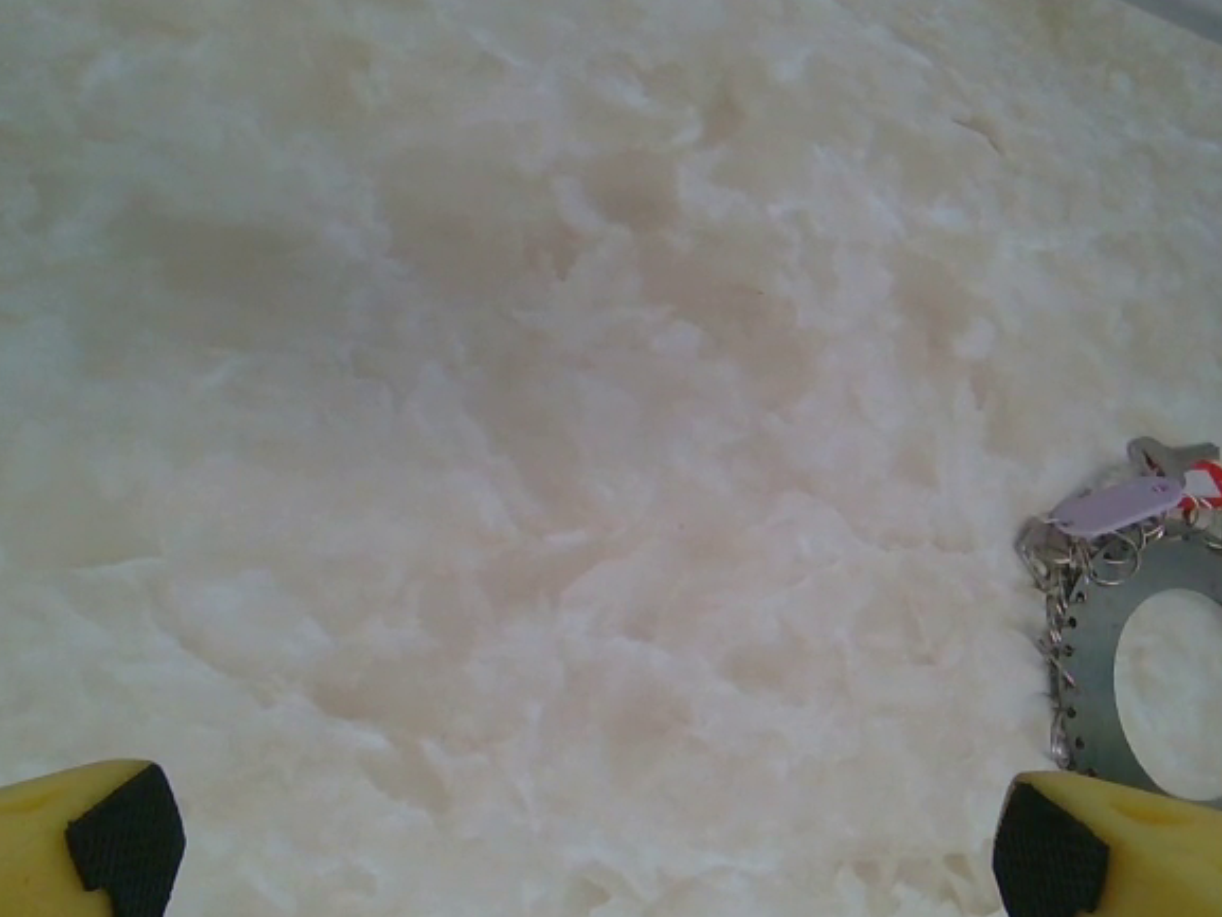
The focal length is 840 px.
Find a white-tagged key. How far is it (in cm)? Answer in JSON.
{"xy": [1108, 509], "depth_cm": 33.0}
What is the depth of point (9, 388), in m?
0.233
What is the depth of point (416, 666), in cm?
24.8
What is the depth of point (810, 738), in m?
0.280
